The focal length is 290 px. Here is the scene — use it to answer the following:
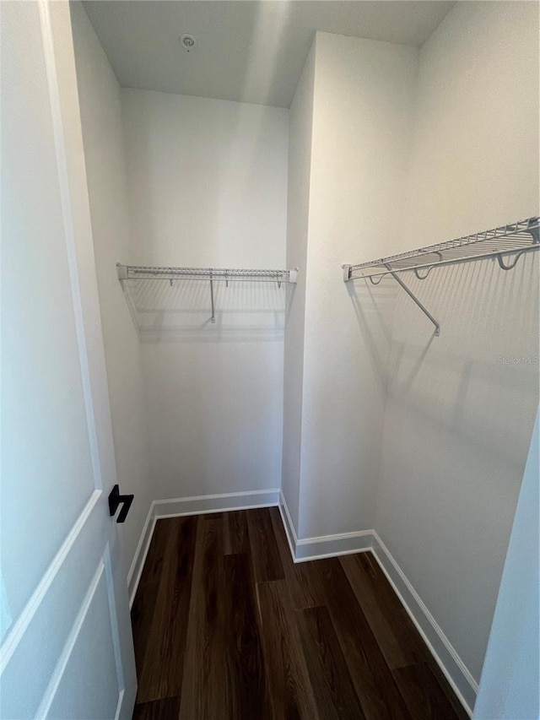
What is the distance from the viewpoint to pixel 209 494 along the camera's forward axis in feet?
6.86

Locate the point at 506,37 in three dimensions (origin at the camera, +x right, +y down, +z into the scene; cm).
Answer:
(78, -106, 94)

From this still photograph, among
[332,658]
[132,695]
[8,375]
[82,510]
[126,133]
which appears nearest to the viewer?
[8,375]

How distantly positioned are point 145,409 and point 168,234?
109 centimetres

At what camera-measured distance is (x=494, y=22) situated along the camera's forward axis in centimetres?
98

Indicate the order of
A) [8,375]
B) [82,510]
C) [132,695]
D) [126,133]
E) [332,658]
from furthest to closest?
[126,133] → [332,658] → [132,695] → [82,510] → [8,375]

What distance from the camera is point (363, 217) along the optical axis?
1.40 meters

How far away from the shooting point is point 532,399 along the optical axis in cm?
87

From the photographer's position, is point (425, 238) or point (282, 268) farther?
point (282, 268)

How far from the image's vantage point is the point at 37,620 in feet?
1.69

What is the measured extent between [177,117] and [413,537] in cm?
257

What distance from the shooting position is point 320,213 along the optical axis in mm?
1365

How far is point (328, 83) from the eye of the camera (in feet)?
4.19

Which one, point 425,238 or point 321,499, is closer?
point 425,238

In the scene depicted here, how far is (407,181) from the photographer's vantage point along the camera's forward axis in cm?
142

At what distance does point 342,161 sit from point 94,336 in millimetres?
1314

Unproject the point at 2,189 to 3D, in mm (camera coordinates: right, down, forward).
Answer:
(-441, -281, 471)

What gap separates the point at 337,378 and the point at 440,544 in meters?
0.86

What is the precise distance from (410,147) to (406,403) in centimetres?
126

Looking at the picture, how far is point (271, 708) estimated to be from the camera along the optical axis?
1.12m

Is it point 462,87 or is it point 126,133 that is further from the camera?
point 126,133

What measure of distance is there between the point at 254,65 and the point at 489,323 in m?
1.61

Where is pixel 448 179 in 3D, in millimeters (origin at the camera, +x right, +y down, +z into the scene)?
(730, -738, 1170)
